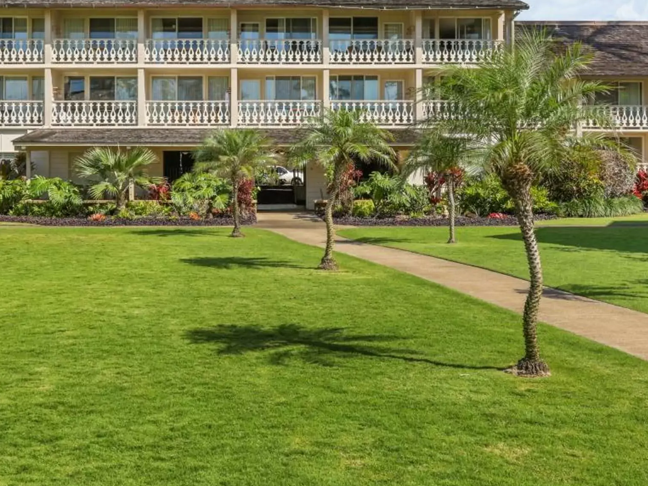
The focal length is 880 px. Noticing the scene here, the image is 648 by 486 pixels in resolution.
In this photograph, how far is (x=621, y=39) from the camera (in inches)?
1704

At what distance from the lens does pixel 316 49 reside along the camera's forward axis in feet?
119

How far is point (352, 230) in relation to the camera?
27812mm

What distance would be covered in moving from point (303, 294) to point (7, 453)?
7962mm

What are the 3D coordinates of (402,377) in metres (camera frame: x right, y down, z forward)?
(0.78, 1.37, 9.24)

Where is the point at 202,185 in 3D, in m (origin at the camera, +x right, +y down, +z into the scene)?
(-4.34, -2.03, 30.92)

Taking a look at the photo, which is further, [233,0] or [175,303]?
[233,0]

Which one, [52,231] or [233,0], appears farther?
[233,0]

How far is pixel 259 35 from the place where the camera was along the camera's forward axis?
36.5 m

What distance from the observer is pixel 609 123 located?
9101 millimetres

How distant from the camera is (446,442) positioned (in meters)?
7.34

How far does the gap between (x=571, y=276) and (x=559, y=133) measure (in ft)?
28.6

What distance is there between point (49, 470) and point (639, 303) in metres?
10.3

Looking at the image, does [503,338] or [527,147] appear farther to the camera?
[503,338]

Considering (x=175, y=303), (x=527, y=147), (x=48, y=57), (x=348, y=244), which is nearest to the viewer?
(x=527, y=147)

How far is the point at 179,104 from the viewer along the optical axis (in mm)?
35839

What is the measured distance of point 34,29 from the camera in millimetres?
35607

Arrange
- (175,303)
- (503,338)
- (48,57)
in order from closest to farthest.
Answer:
(503,338), (175,303), (48,57)

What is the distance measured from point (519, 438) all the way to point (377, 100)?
3031 centimetres

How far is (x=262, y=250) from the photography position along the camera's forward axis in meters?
21.0

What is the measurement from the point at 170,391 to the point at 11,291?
22.4 ft

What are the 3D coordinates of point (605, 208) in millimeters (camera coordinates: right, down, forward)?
(10243, -1332, 33630)

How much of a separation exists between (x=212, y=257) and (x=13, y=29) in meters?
21.5
